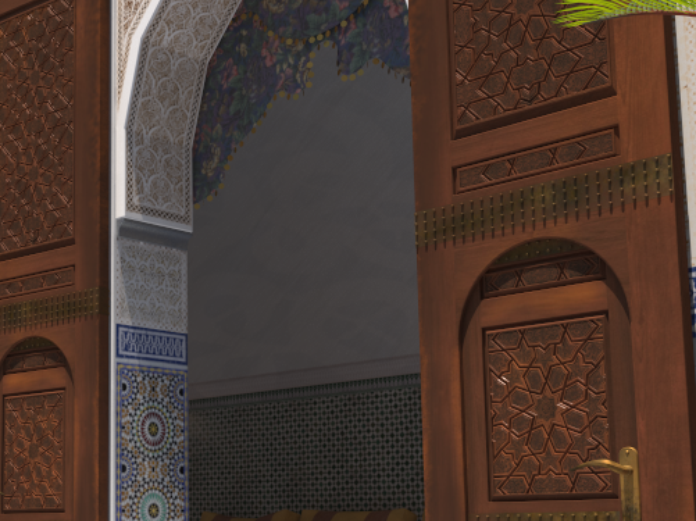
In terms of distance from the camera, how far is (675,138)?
7.64 ft

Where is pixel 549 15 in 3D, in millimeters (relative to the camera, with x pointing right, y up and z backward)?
(395, 483, -2528)

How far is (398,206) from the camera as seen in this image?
5.76 metres

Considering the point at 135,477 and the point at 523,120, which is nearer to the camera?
the point at 523,120

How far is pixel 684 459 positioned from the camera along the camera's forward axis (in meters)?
2.19

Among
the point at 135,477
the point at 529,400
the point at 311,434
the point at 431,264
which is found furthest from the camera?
the point at 311,434

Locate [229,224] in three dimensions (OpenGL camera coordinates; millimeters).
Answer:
(-629, 190, -6471)

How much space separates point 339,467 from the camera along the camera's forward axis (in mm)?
5745

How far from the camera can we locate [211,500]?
6258 millimetres

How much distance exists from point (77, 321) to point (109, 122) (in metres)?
0.58

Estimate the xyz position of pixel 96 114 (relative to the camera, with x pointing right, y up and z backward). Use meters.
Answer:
(-0.72, 0.41, -3.45)

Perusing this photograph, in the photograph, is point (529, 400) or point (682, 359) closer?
point (682, 359)

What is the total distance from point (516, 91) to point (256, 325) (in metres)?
3.83

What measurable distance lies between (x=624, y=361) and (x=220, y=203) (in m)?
4.43

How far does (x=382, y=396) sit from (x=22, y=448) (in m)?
2.47

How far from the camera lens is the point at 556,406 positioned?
239cm

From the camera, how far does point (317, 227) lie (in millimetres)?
6066

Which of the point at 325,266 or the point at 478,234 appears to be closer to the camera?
the point at 478,234

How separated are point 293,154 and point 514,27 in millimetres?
3721

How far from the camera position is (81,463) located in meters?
3.26

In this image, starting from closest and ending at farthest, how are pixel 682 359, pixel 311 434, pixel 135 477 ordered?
pixel 682 359, pixel 135 477, pixel 311 434

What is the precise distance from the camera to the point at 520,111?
2.53 m

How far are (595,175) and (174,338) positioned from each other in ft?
5.04
